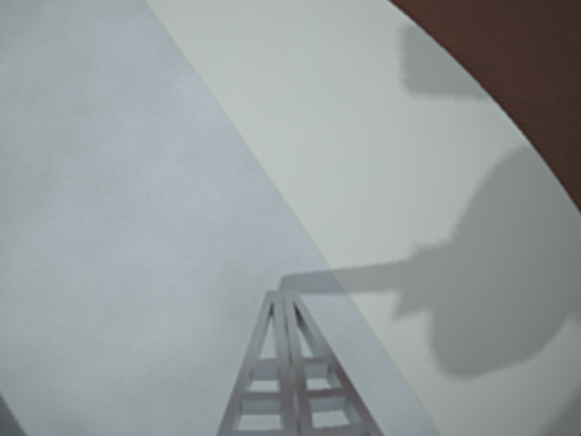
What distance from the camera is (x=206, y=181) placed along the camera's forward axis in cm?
11.2

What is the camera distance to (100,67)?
104mm

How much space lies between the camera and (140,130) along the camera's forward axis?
0.350ft

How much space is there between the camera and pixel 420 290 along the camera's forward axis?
0.432ft

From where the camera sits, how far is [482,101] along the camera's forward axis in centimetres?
15.1

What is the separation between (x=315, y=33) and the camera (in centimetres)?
12.8

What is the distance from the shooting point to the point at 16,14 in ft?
0.307

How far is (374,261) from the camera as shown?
0.127m

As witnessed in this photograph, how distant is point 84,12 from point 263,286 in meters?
0.119

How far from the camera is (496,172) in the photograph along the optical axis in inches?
5.86

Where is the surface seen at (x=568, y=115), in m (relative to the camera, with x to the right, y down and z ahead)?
(1.169, -0.372, 1.149)

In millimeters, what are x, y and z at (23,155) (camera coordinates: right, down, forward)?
(-88, -19, 95)

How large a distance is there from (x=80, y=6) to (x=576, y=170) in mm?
1601

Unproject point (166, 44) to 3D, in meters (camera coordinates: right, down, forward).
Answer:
(-0.043, -0.061, 0.111)
